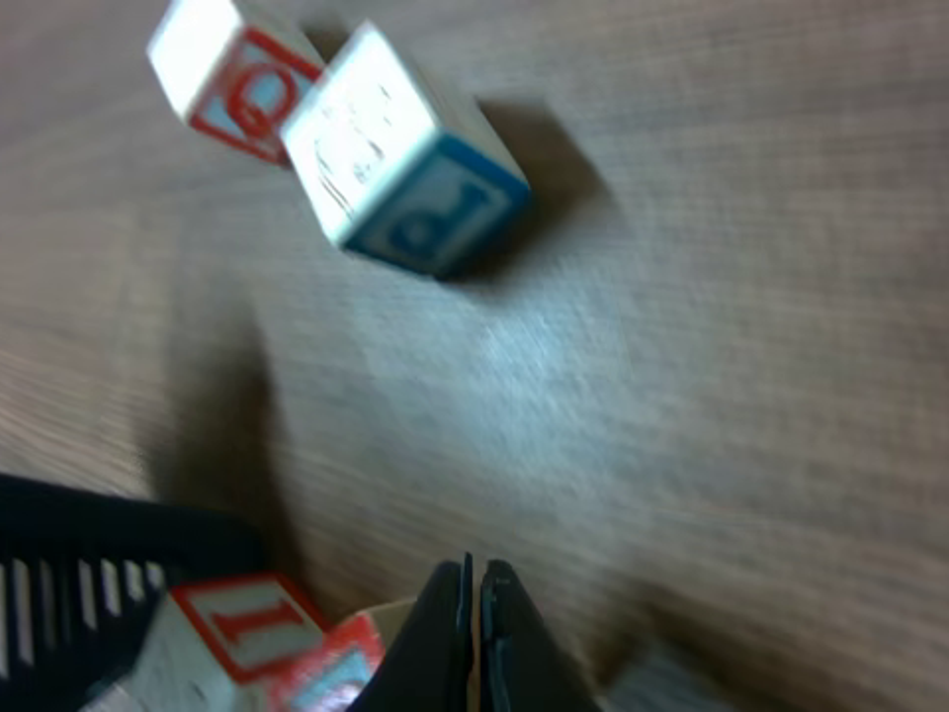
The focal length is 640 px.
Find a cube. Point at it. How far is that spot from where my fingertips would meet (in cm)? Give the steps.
Where the fingertips would meet: at (473, 590), depth ≈ 9.5 cm
Cube: at (416, 186), depth ≈ 11.1 cm
Ahead = object depth − fingertip depth = 11.1 − 9.5 = 1.6 cm
Right of the fingertips ≈ -1.0 cm
Down from the fingertips ≈ -6.4 cm
Distance = √(ahead² + right² + down²) = √(1.6² + (-1.0)² + (-6.4)²) = 6.7 cm
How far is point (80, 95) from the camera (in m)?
0.270
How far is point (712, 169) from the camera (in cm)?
10.5
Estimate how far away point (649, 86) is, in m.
0.114
